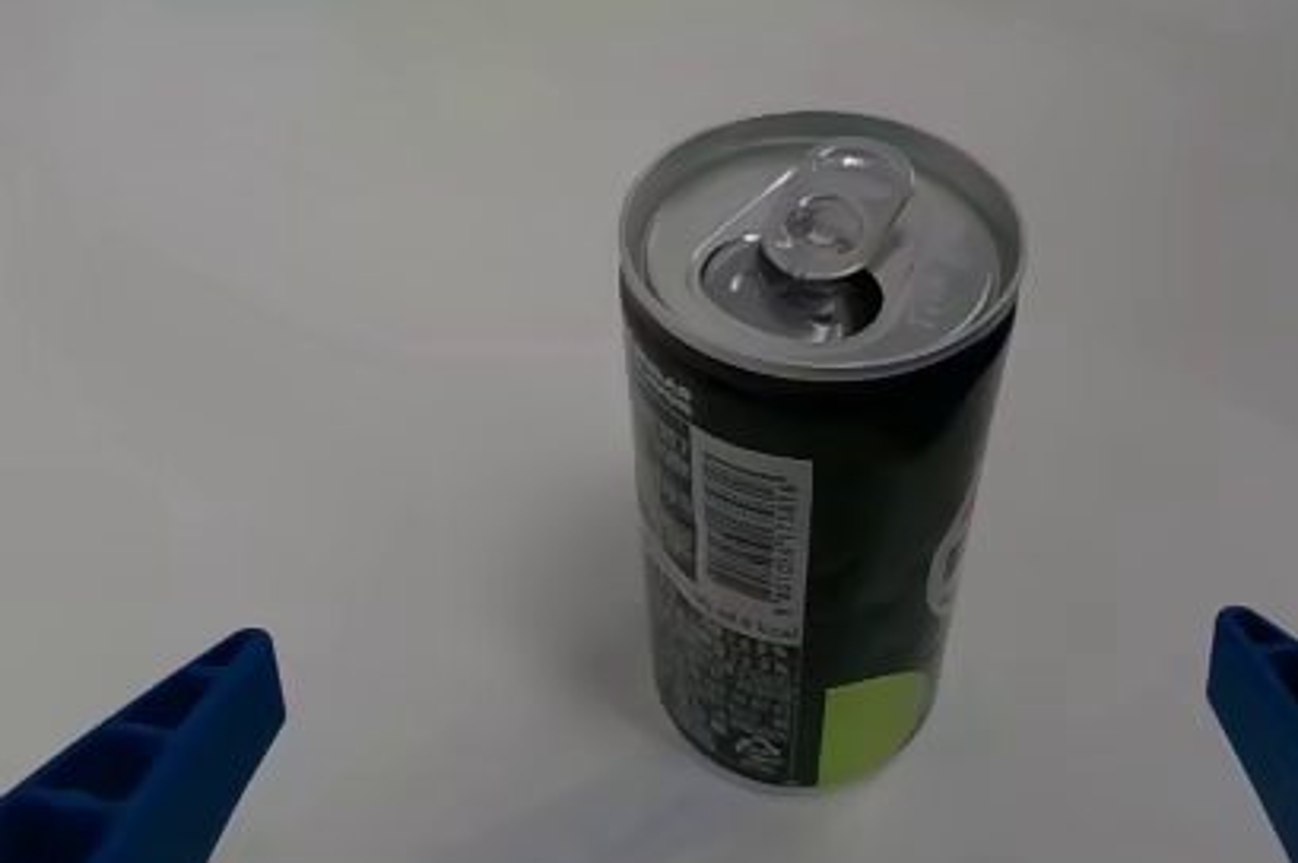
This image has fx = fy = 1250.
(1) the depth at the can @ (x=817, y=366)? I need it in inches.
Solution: 5.7 inches
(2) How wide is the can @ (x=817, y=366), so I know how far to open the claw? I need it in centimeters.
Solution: 4.8 centimeters
